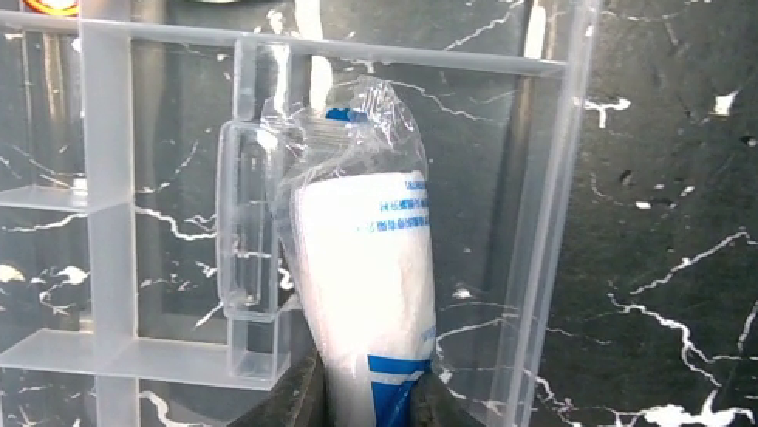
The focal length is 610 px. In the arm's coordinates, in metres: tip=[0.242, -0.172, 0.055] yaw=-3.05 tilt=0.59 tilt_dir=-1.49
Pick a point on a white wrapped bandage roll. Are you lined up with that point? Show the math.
White wrapped bandage roll: at (359, 265)
Going straight down, the gripper lands at: (369, 375)
Offset right in the image ≈ -0.002 m
Offset up in the image ≈ 0.031 m
Image right, in the arm's axes = (cos(yaw), sin(yaw)) = (cos(-3.05), sin(-3.05)) = (-0.996, -0.091)
Image up, in the arm's axes = (-sin(yaw), cos(yaw)) = (0.091, -0.996)
Move = offset right × image right + offset up × image up = -0.002 × (-0.996, -0.091) + 0.031 × (0.091, -0.996) = (0.005, -0.031) m
Goal = tip + move = (0.242, -0.172) + (0.005, -0.031) = (0.247, -0.203) m
Length of the move = √(0.005² + (-0.031)²) = 0.031 m
Lined up (within 0.02 m)? 0.031 ≥ 0.02, so no
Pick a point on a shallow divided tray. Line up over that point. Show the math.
Shallow divided tray: at (96, 232)
Going straight down, the gripper lands at: (369, 375)
Offset right in the image ≈ -0.078 m
Offset up in the image ≈ 0.030 m
Image right, in the arm's axes = (cos(yaw), sin(yaw)) = (cos(-3.05), sin(-3.05)) = (-0.996, -0.091)
Image up, in the arm's axes = (-sin(yaw), cos(yaw)) = (0.091, -0.996)
Move = offset right × image right + offset up × image up = -0.078 × (-0.996, -0.091) + 0.030 × (0.091, -0.996) = (0.080, -0.023) m
Goal = tip + move = (0.242, -0.172) + (0.080, -0.023) = (0.322, -0.195) m
Length of the move = √(0.080² + (-0.023)²) = 0.083 m
Already lined up (within 0.02 m)? 0.083 ≥ 0.02, so no
